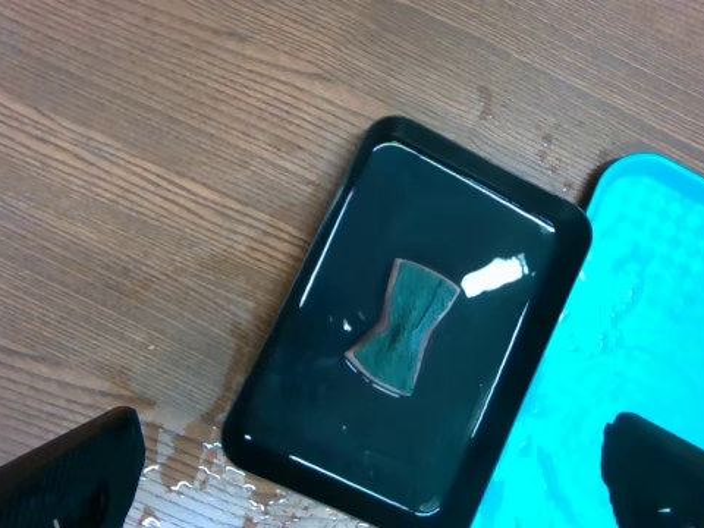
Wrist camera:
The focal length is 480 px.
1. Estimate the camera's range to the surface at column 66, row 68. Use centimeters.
37.0 cm
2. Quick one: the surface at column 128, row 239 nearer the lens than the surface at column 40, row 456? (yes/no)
no
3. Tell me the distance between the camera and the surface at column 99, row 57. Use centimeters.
37.2 cm
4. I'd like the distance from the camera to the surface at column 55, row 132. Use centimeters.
36.6 cm
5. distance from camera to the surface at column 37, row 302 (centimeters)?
35.7 cm
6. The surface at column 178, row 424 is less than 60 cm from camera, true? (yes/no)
yes
